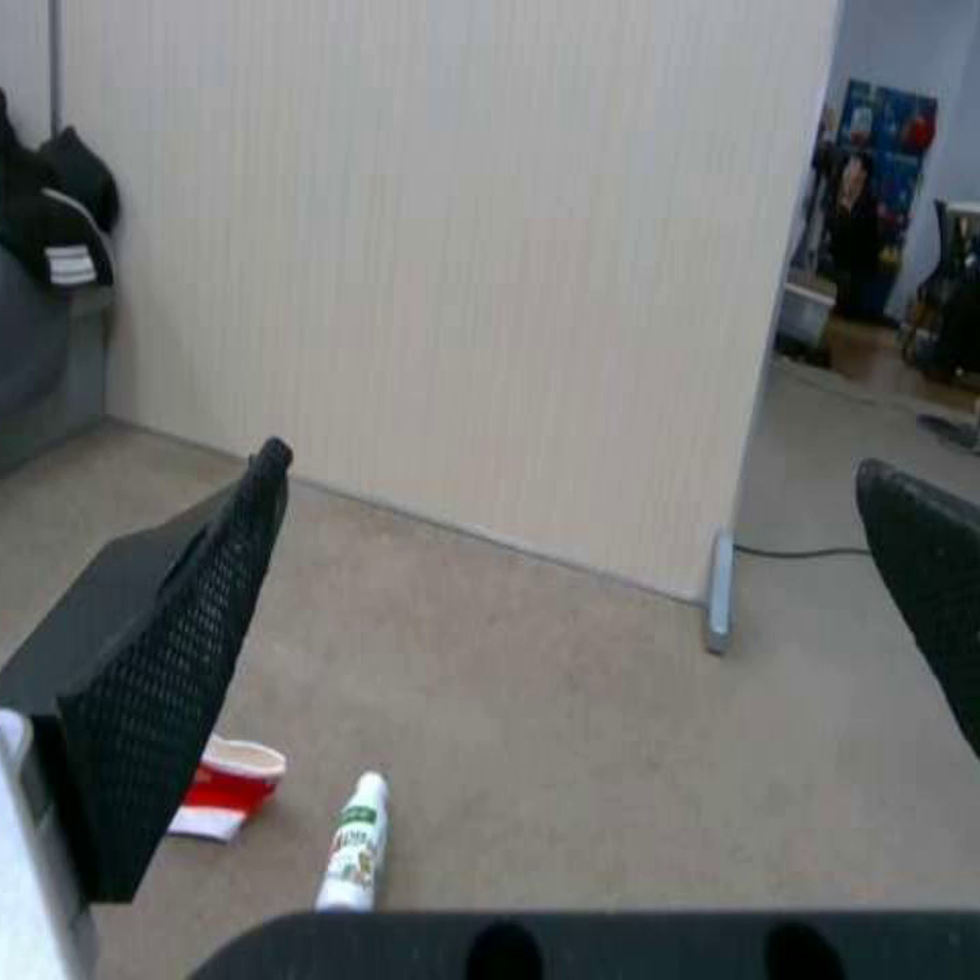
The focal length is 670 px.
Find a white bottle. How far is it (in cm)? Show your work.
Position in the image: (354, 869)
Opposite edges: (333, 838), (384, 849)
Size in pixels = sqrt((384 - 333)^2 + (849 - 838)^2) = 52 px
True size ≈ 4.6 cm
Distance from the camera = focal length * true size / size in pixels = 670 * 4.6 / 52 = 59.3 cm
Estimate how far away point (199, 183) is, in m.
1.185
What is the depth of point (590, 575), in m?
1.216
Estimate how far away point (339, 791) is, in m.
0.702
